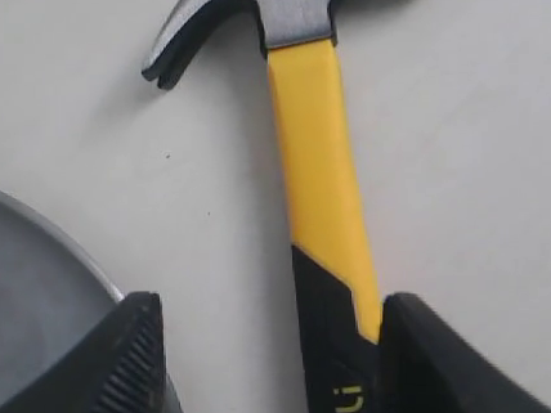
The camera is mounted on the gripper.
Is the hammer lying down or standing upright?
It's lying down flat on the surface.
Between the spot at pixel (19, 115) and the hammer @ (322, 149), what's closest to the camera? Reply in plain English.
The hammer @ (322, 149) is nearer the lens.
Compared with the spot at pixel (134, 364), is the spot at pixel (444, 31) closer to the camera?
No
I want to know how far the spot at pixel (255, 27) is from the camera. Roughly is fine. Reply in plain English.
24cm from the camera.
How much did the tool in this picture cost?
I can't tell its price from the photo.
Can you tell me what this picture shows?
A claw hammer with a yellow and black handle lies on a pale surface beside a rounded grey object, with dark gripper fingers at the bottom of the view.
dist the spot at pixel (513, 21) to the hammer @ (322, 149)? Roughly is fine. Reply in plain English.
They're about 8cm apart.
